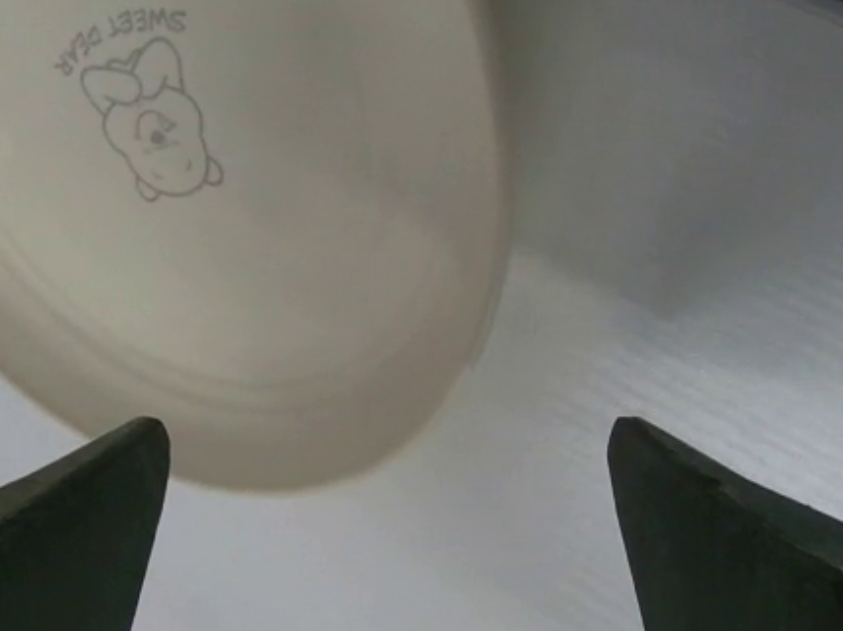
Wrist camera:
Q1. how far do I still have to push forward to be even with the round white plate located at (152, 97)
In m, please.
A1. About 0.081 m.

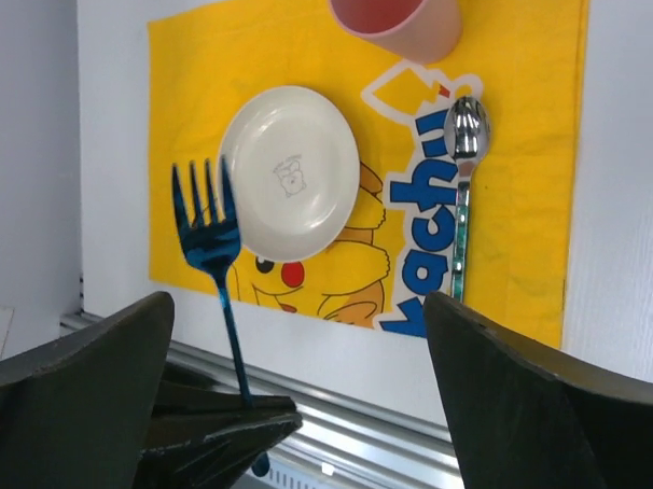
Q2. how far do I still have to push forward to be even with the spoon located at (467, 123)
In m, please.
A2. About 0.238 m.

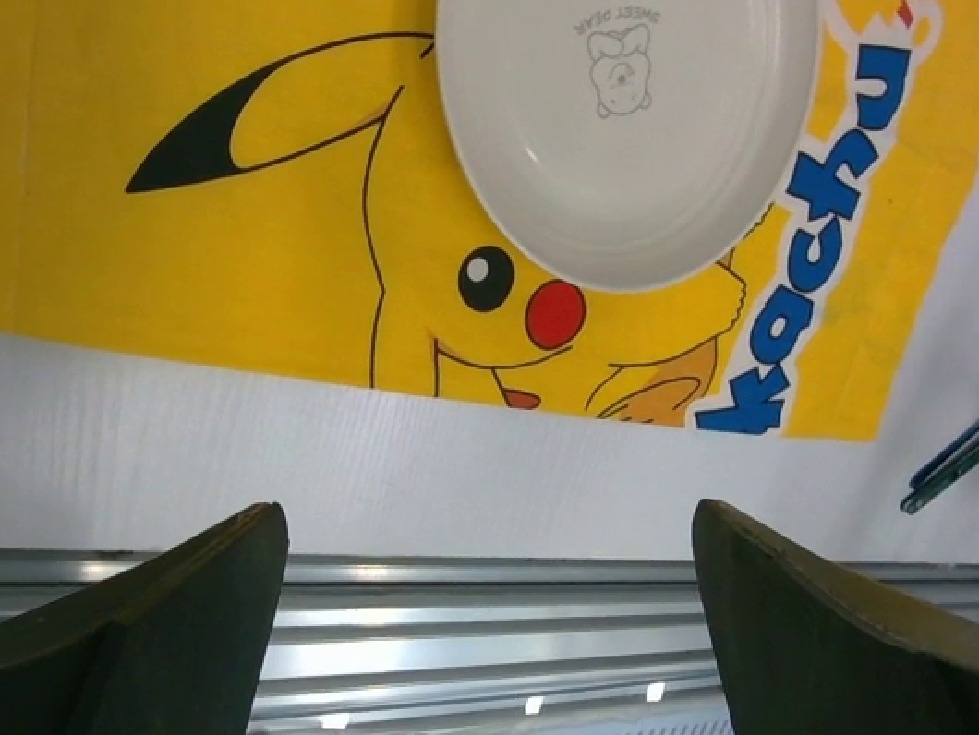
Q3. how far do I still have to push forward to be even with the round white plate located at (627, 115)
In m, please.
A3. About 0.242 m.

